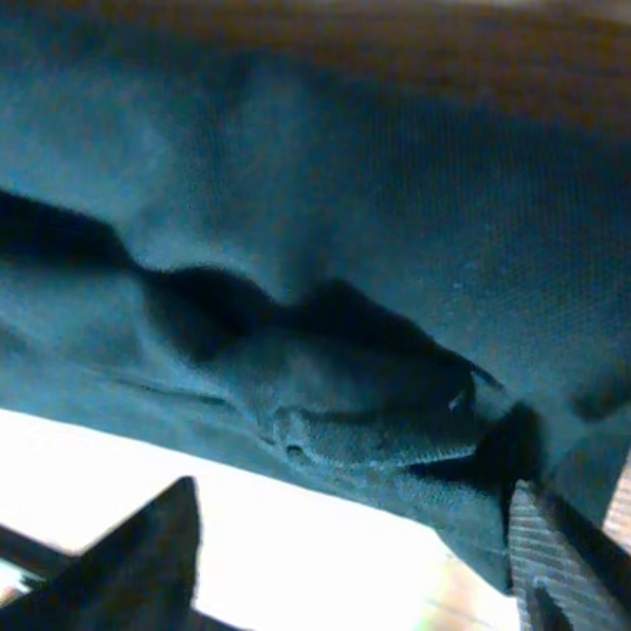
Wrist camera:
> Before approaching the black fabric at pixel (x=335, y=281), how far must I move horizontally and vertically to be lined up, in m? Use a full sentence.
The end effector points straight at the black fabric at pixel (x=335, y=281) after shifting 0.004 m left and 0.035 m up.
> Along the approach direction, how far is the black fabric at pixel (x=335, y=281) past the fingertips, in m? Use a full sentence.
Along where the gripper points, the separation between its tips and the black fabric at pixel (x=335, y=281) is 0.019 m.
